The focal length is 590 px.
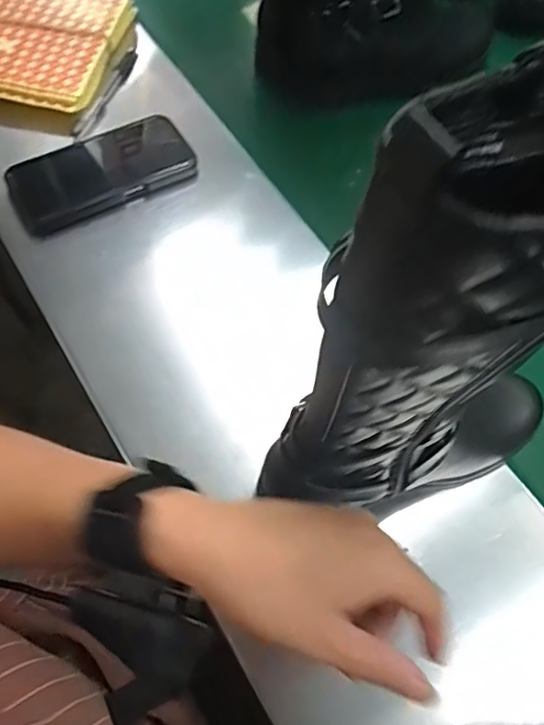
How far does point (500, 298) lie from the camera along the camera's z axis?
0.17m

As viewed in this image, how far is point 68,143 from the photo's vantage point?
582mm

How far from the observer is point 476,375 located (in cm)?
24.0

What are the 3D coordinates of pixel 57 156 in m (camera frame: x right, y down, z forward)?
(-0.203, -0.188, 0.572)

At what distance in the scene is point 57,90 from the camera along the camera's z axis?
602 mm

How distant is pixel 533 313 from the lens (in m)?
0.19

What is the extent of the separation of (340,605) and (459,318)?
13.4cm

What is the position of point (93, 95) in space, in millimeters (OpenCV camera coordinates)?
(-179, -260, 613)

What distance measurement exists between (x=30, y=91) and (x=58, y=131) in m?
0.05

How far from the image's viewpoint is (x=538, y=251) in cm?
15.6

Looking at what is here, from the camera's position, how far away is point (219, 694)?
403mm

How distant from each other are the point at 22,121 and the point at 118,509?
1.614 ft

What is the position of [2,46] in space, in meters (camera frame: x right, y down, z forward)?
(-0.270, -0.309, 0.617)

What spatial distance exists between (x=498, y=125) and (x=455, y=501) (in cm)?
150.6

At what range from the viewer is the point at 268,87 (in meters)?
0.70

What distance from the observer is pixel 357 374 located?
21.8 cm
